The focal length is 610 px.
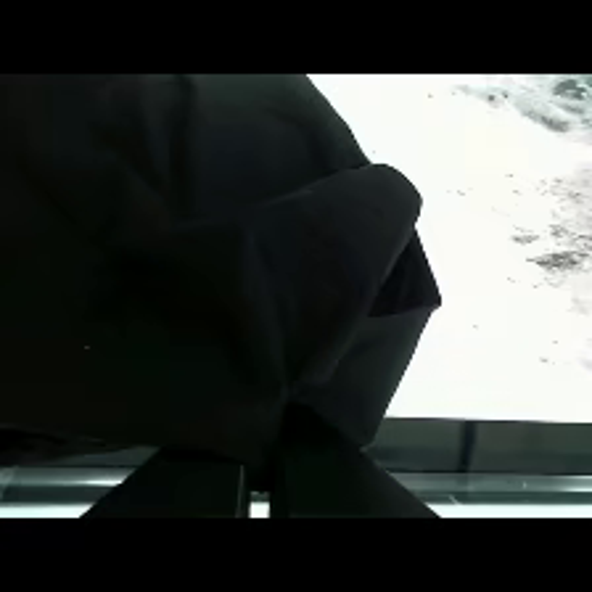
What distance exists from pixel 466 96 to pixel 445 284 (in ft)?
0.433

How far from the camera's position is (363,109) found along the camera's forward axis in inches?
16.37

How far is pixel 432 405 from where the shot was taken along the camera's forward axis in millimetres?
454

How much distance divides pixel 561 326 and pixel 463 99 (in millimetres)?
185

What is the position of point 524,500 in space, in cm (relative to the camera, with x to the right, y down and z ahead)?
(21.0, 13.6, 47.6)

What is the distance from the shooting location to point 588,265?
0.456 m

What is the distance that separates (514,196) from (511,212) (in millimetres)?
11

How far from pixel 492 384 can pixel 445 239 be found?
0.384 ft

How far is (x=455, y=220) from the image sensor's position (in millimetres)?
439

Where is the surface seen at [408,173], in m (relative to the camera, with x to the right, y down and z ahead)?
(0.107, -0.110, 0.429)

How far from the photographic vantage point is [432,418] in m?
0.457

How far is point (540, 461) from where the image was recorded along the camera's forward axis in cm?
47.4

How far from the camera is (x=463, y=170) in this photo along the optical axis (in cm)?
43.4

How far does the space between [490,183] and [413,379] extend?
0.152m

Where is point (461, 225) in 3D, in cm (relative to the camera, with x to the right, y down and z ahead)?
(14.8, -7.4, 44.0)

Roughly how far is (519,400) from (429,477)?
0.090 meters

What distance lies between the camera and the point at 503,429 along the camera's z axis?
0.468m

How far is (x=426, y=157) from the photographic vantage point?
429 millimetres
